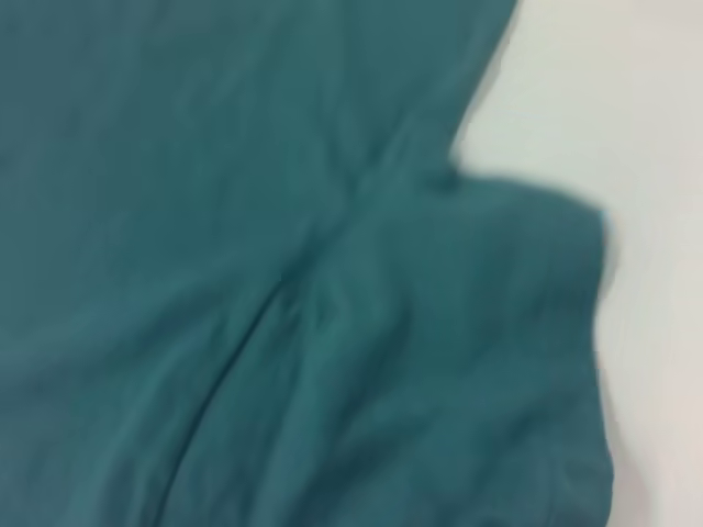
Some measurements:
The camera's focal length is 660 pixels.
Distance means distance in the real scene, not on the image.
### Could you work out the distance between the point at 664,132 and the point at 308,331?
7.3 inches.

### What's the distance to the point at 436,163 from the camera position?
11.2 inches.

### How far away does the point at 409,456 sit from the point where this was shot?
9.1 inches.

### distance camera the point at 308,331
9.8 inches.

